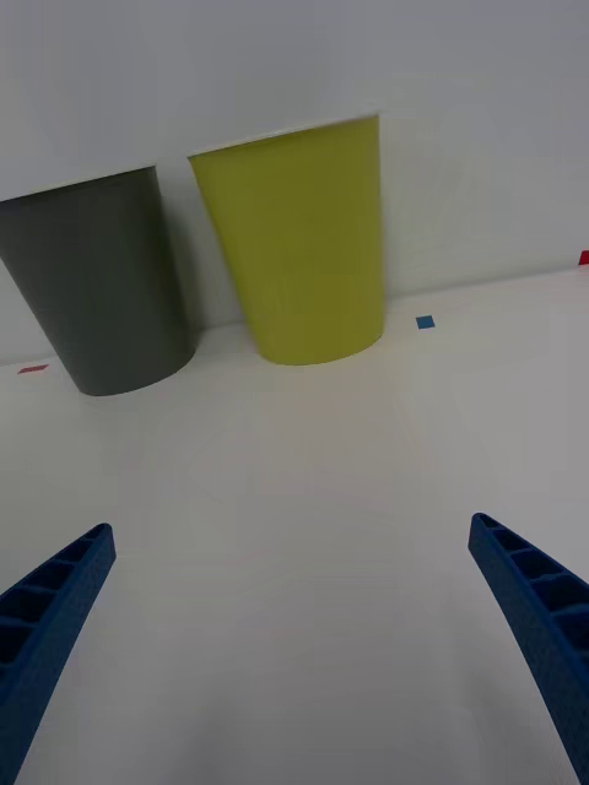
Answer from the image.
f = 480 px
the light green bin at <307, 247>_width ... 166 mm
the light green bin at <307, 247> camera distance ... 459 mm
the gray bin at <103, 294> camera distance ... 509 mm
